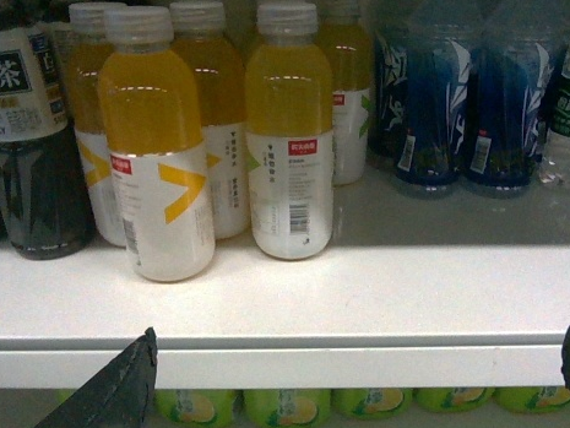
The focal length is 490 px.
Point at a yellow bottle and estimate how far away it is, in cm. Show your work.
Pixel: (200, 42)
Edges: (194, 1), (247, 226)
Size in pixels = √((247 - 194)² + (226 - 1)²) = 231 px
Actual size ≈ 17.5 cm
Depth = focal length × actual size / size in pixels = 490 × 17.5 / 231 = 37.1 cm
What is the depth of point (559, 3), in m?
0.438
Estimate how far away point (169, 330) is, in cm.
32.0
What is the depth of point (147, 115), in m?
0.302
